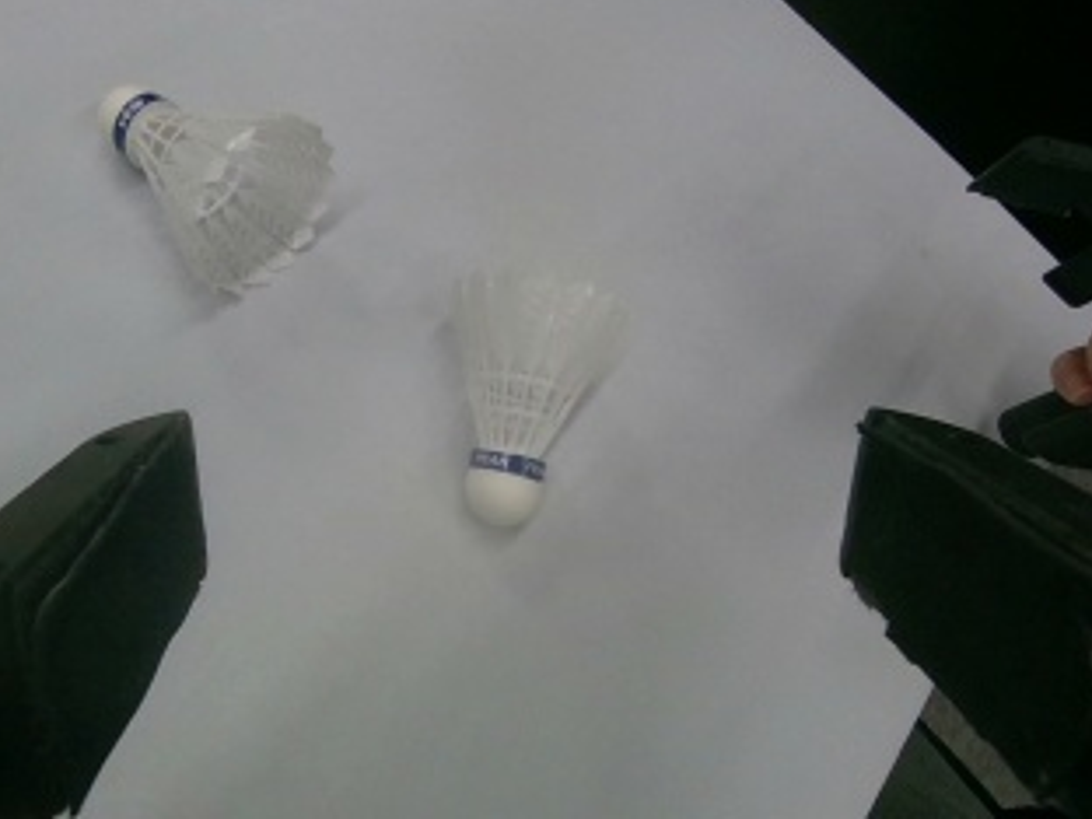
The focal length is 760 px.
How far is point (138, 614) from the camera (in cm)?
7.8
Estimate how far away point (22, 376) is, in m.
0.236
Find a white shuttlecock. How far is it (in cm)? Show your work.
Position in the image: (239, 173)
Edges: (163, 202), (296, 118)
Span in the image = √((296 - 163)² + (202 - 118)²) = 157 px
Physical span ≈ 4.9 cm
Depth = focal length × physical span / span in the image = 760 × 4.9 / 157 = 23.7 cm
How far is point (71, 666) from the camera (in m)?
0.068
